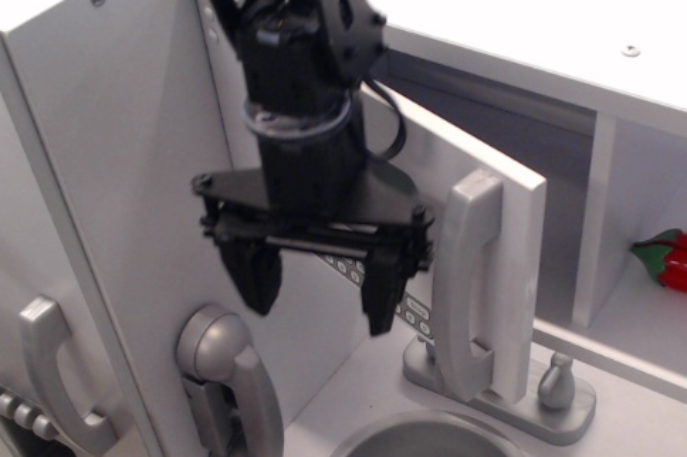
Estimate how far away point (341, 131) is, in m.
0.32
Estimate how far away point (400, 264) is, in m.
0.37
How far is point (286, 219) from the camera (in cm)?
35.2
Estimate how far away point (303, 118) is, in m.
0.31
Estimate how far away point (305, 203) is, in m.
0.34
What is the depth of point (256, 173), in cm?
36.9
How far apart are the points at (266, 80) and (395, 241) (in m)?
0.09
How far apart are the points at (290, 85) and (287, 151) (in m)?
0.03
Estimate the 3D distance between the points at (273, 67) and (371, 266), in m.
0.09
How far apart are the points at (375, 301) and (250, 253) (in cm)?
5.8
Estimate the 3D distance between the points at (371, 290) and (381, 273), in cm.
1.3
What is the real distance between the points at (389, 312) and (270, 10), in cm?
13.6
